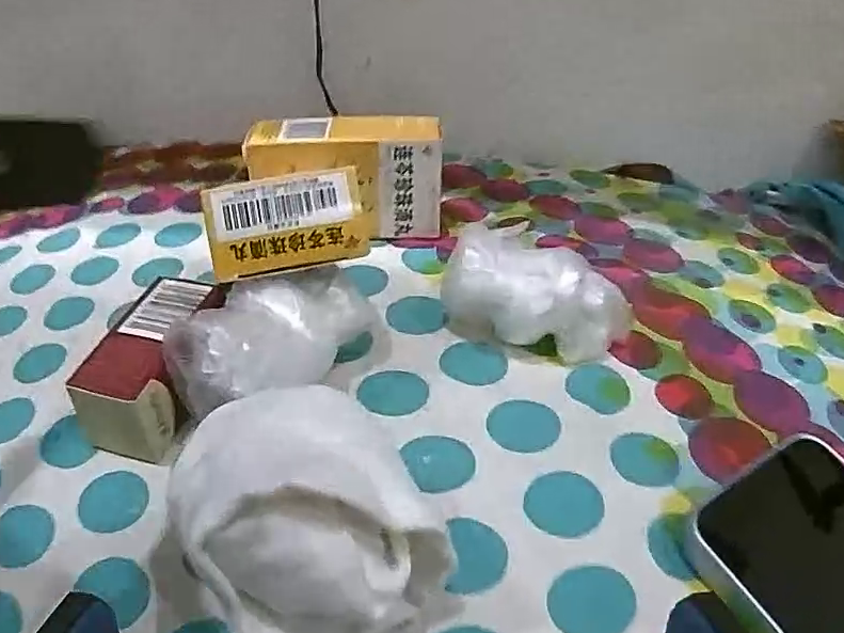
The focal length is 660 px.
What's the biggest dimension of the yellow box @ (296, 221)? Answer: 5.0 centimeters
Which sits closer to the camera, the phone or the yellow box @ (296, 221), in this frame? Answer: the phone
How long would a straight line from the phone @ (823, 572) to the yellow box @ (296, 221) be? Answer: 19.4 centimeters
